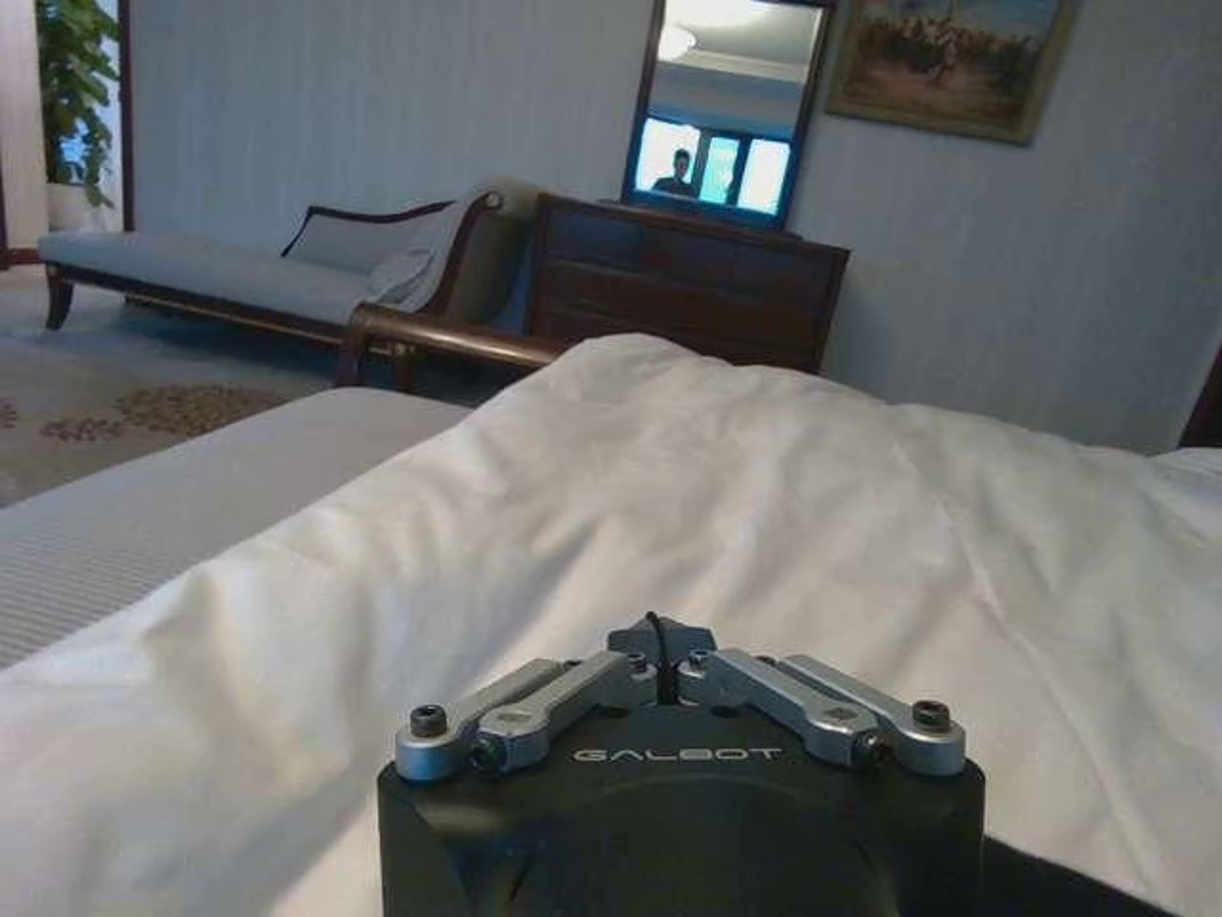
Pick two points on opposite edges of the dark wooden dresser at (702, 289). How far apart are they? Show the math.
Real span ~ 112.5 cm
Endpoints: (533, 264), (833, 309)
Apparent span = sqrt((833 - 533)**2 + (309 - 264)**2) = 303 px
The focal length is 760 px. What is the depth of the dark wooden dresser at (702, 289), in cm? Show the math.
Depth = focal length * real span / apparent span = 760 * 112.5 / 303 = 282.2 cm
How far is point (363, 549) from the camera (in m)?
0.40
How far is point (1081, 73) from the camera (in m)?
2.82
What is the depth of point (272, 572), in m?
0.36
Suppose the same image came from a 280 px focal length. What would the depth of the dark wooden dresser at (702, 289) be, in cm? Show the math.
Depth = focal length * real span / apparent span = 280 * 112.5 / 303 = 104.0 cm
